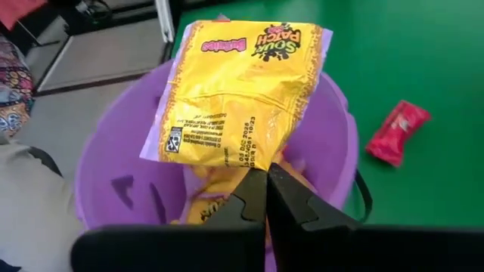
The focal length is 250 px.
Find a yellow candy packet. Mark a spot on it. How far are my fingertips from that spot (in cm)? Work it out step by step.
Where the fingertips would meet: at (264, 176), depth ≈ 10.9 cm
Yellow candy packet: at (240, 90), depth ≈ 10.7 cm
Forward = object depth − fingertip depth = 10.7 − 10.9 = -0.2 cm
Right of the fingertips ≈ -1.1 cm
Down from the fingertips ≈ -3.8 cm
Distance = √(forward² + right² + down²) = √((-0.2)² + (-1.1)² + (-3.8)²) = 4.0 cm
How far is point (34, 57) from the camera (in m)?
2.188
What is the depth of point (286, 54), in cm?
11.0
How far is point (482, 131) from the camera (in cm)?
25.8
